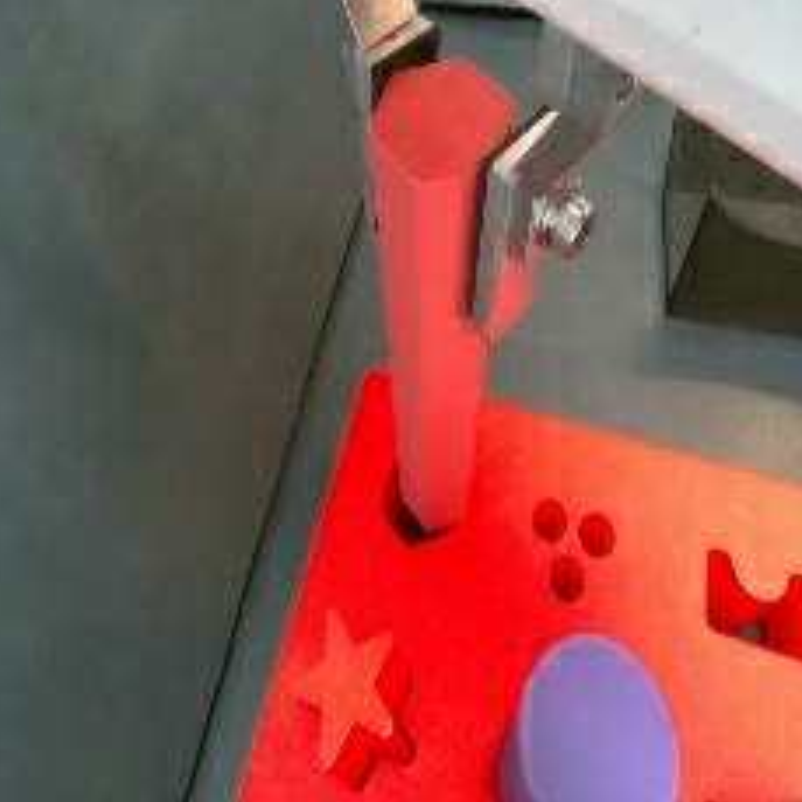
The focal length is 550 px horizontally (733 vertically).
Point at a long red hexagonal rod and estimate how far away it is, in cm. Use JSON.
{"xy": [436, 127], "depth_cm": 11.8}
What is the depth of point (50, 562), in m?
0.225
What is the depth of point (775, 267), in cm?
29.4
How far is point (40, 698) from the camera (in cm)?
21.4
